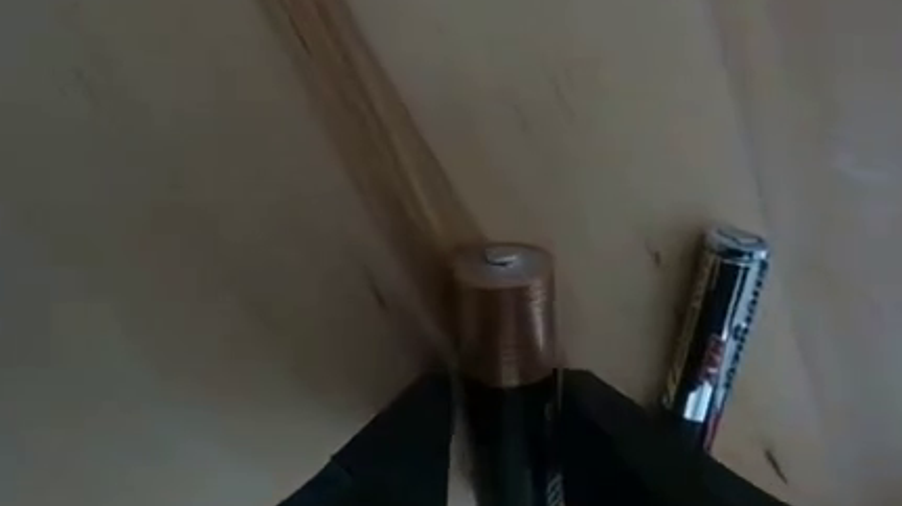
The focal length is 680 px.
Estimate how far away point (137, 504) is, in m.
0.093
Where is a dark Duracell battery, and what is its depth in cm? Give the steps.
Position in the image: (505, 272)
Edge pixels: (463, 398), (557, 392)
Apparent size = √((557 − 463)² + (398 − 392)²) = 94 px
Actual size ≈ 1.3 cm
Distance = focal length × actual size / apparent size = 680 × 1.3 / 94 = 9.4 cm
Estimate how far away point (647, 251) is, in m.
0.099
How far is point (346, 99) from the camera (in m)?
0.078
